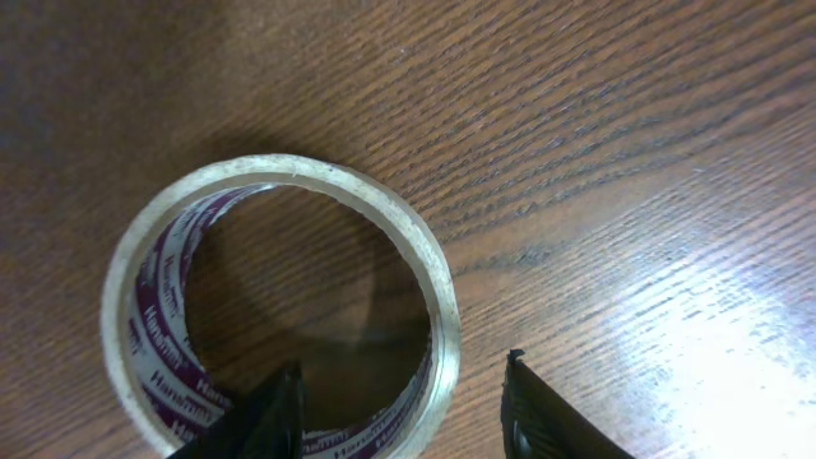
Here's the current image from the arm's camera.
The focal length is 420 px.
Question: Compute the distance from the fingertips to the cream tape roll at [174, 403]. Answer in inches. A rough figure will do. Tell me briefly.
Answer: Something like 3 inches.

